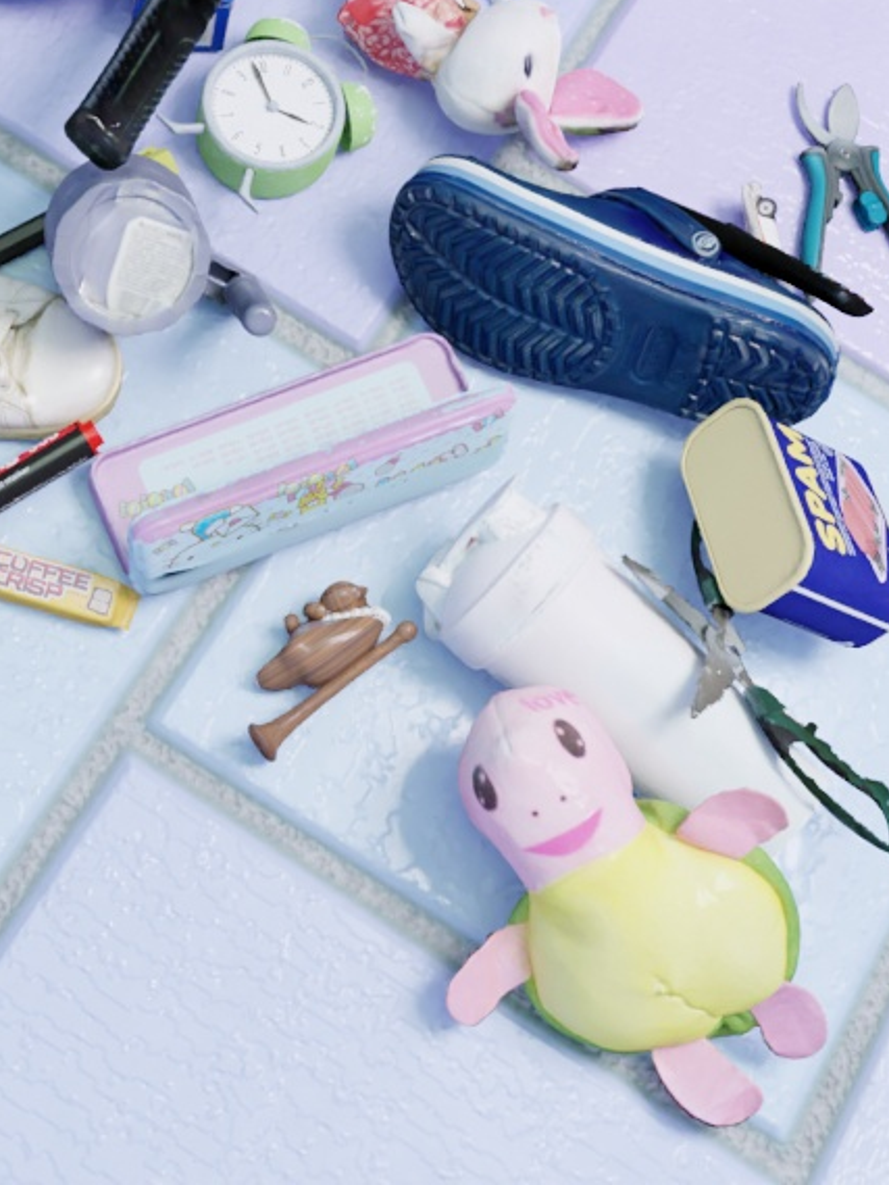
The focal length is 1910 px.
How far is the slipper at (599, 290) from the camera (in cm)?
103.4
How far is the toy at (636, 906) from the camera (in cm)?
91.9
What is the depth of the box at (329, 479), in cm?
97.9
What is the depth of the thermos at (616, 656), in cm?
96.8
